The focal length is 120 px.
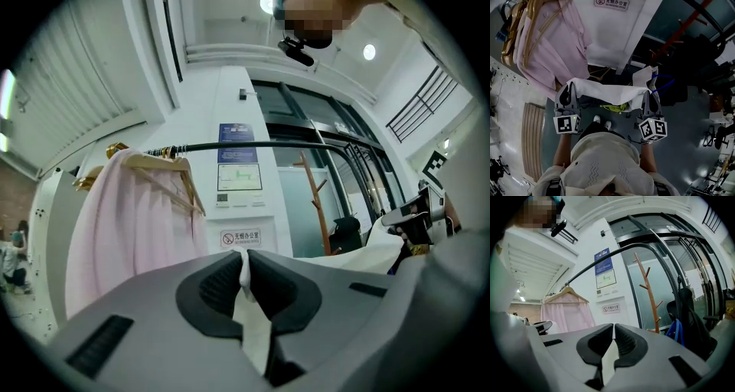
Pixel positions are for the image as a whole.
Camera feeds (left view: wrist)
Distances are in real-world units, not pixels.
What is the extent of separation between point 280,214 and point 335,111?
384.8cm

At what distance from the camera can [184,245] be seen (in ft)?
1.01

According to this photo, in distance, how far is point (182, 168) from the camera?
1.107 feet

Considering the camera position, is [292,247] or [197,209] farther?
[292,247]

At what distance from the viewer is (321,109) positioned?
223.2 centimetres

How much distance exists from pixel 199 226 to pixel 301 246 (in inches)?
40.46

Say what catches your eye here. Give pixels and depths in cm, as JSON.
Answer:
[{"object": "small red-and-white sign", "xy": [240, 239], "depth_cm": 69.3}, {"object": "blue notice", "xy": [236, 155], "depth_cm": 85.4}]

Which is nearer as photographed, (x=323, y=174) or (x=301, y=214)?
(x=301, y=214)

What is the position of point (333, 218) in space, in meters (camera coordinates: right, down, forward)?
(1.042, 0.278, 1.150)

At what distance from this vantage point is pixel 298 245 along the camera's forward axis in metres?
1.02

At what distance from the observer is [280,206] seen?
29.57 inches

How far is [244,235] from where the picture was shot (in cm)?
70.1

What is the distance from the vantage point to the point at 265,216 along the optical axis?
2.356 feet

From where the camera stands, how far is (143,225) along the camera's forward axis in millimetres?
152

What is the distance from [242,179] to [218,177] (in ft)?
0.54

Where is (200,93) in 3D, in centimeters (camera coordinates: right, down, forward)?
(-59.3, -138.7, 123.3)

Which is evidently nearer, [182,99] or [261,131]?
[261,131]

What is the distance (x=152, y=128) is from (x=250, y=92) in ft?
4.30
